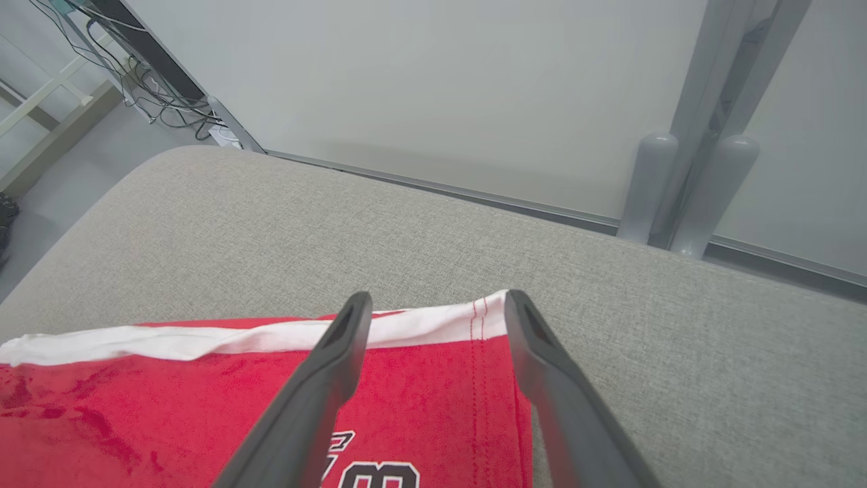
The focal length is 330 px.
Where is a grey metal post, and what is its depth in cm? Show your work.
Pixel: (658, 146)
Edge pixels: (631, 182), (664, 190)
Apparent span = sqrt((664 - 631)^2 + (190 - 182)^2) = 34 px
True span: about 3.9 cm
Depth = focal length * true span / apparent span = 330 * 3.9 / 34 = 37.9 cm
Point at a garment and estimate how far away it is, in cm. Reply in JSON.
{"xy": [133, 400], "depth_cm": 18.4}
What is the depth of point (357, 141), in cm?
66.2
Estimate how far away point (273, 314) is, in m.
0.210
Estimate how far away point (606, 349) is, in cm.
15.0
